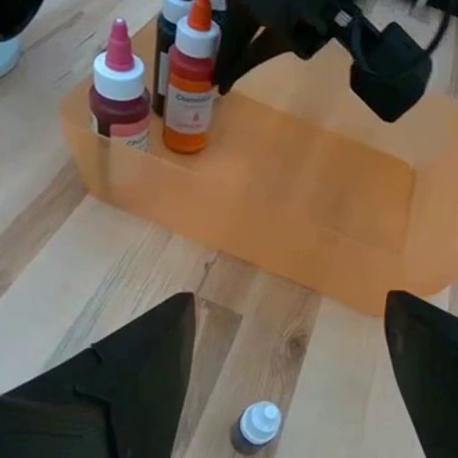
> Camera-to-dark-red bottle at pixel (118, 96) range (metres)? Roughly is fine. Return JSON.
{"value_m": 0.25}
> What would you say the width of the small bottle at pixel (257, 426) is (metres)? Roughly is fine. Return JSON.
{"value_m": 0.02}
> I want to know how far the small bottle at pixel (257, 426) is from the camera. (Unit: metres) Roughly is fine. Return JSON.
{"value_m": 0.21}
> Using depth, how far is the small bottle at pixel (257, 426) from the dark-red bottle at pixel (118, 96) (metres)? Roughly is fine. Return JSON.
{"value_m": 0.19}
